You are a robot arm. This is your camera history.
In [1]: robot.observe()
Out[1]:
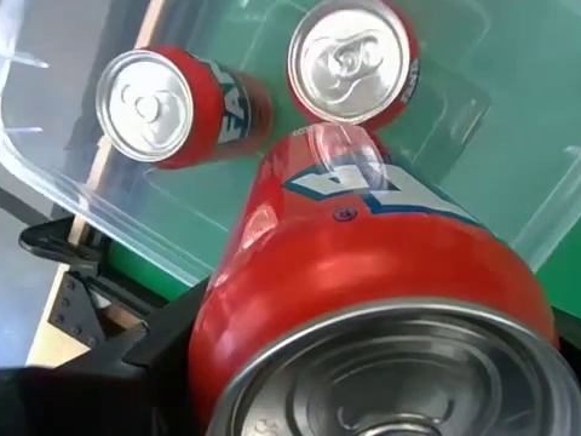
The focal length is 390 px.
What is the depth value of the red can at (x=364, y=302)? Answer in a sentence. From where the picture was taken, the red can at (x=364, y=302) is about 5.7 centimeters away.
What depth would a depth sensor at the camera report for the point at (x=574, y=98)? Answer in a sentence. The distance from the camera to the point at (x=574, y=98) is 25.6 centimeters.
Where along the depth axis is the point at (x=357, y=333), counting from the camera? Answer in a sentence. The point at (x=357, y=333) has a depth from the camera of 6.1 centimeters.
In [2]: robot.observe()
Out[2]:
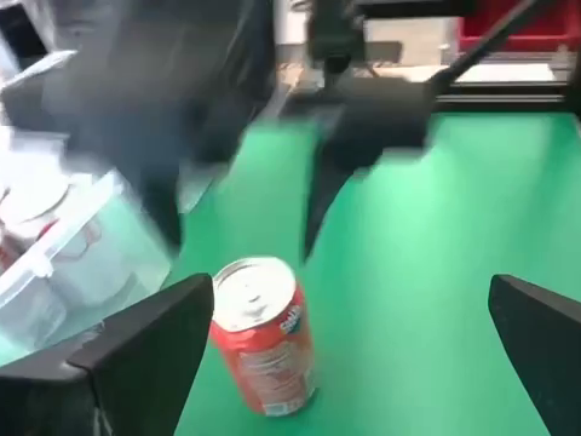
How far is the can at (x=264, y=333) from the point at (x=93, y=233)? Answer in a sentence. distance from the can at (x=264, y=333) to the point at (x=93, y=233) is roughly 17.5 centimeters
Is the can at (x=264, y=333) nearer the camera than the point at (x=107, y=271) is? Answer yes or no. yes
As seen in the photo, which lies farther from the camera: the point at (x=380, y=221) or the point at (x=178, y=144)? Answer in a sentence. Measured from the camera, the farther of the point at (x=380, y=221) and the point at (x=178, y=144) is the point at (x=380, y=221).
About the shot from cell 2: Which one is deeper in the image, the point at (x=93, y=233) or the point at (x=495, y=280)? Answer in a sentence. Between the point at (x=495, y=280) and the point at (x=93, y=233), the greater distance from the camera belongs to the point at (x=93, y=233).
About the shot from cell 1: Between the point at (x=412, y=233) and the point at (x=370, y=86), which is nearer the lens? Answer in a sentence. Out of the point at (x=370, y=86) and the point at (x=412, y=233), closest to the camera is the point at (x=412, y=233).
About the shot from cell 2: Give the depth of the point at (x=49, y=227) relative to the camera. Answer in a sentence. The distance between the camera and the point at (x=49, y=227) comes out to 33.2 centimeters.
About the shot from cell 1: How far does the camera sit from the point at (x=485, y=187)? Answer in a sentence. Measured from the camera, the point at (x=485, y=187) is 28.1 centimeters away.
